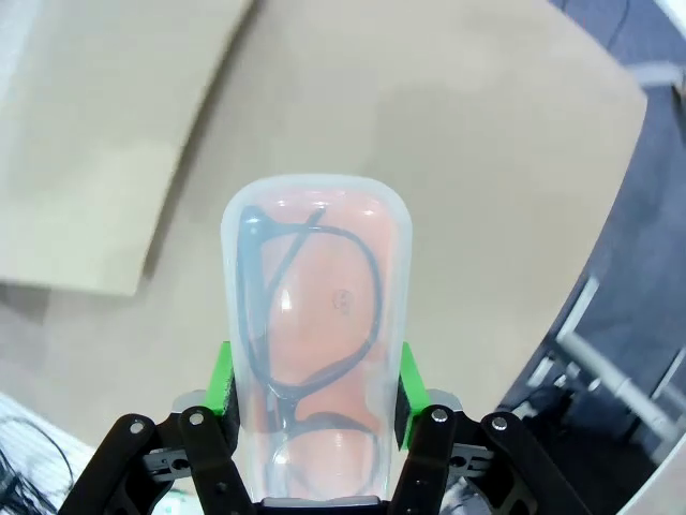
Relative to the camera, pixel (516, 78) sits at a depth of 26.5cm.
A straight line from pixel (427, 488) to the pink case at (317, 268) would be 7.2cm long.
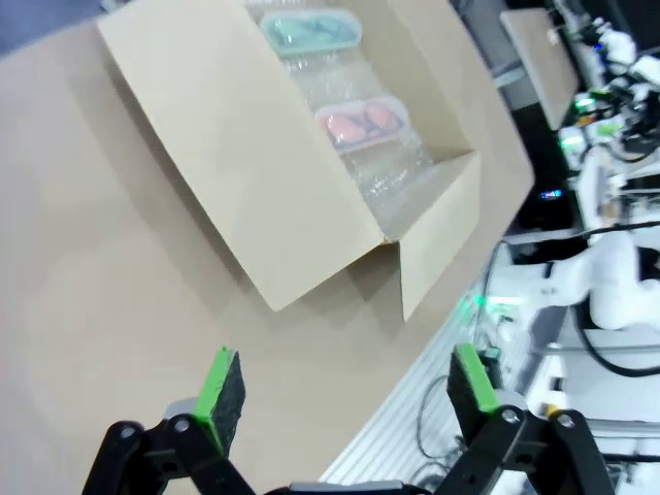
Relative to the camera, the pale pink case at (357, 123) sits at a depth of 47.0cm.
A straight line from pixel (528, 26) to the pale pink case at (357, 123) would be 198.7cm long.
